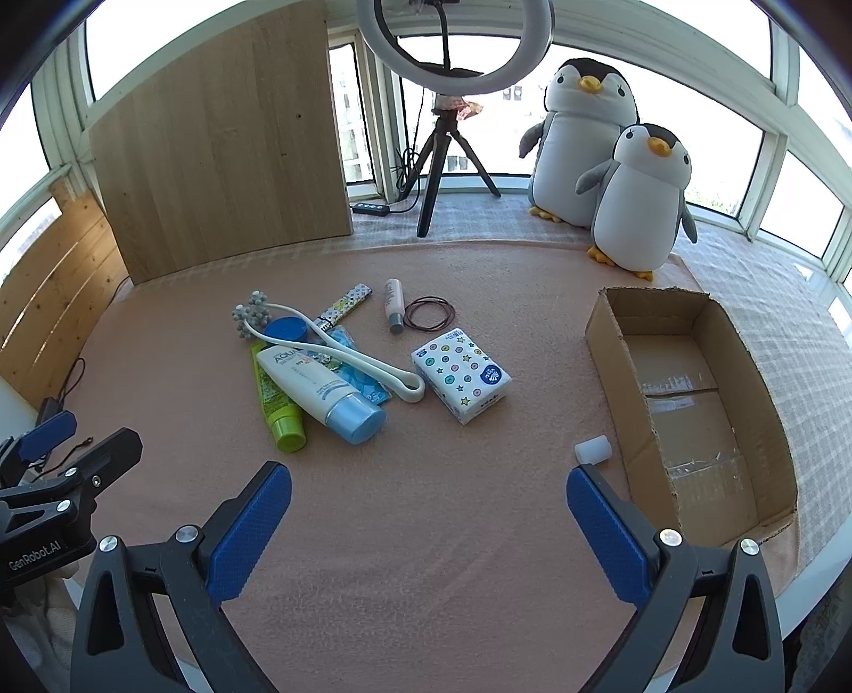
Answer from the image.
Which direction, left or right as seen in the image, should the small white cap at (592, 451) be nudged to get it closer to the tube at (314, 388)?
Left.
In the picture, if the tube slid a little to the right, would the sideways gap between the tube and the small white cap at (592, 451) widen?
No.
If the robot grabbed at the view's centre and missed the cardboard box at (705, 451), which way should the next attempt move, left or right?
Right.
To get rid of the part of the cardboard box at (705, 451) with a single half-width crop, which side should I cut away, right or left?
Right.
